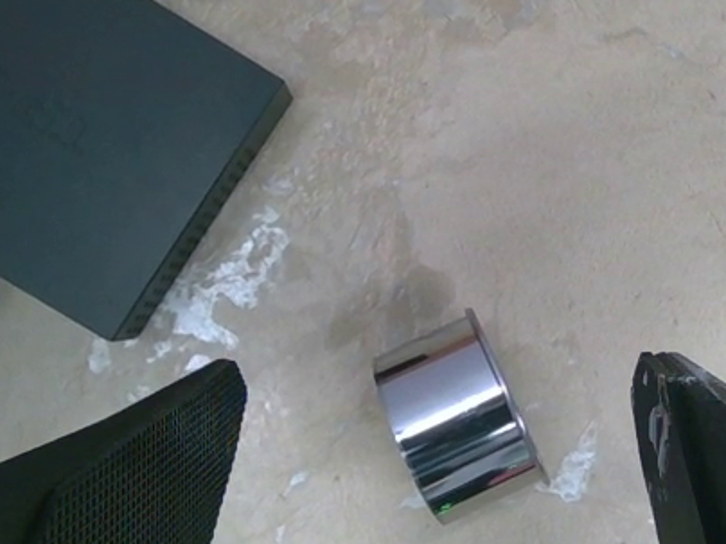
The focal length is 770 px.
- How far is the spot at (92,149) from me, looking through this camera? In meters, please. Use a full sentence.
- The camera sees the spot at (92,149) at a depth of 0.258 m.
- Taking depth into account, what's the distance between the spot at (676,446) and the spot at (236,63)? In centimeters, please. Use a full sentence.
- distance from the spot at (676,446) to the spot at (236,63) is roughly 18.8 cm
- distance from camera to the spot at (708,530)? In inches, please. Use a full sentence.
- Along the camera's viewing axis, the spot at (708,530) is 4.5 in out.
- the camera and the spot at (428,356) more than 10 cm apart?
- yes
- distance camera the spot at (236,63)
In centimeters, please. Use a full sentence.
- The camera sees the spot at (236,63) at a depth of 25.7 cm.
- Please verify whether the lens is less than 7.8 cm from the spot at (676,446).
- no
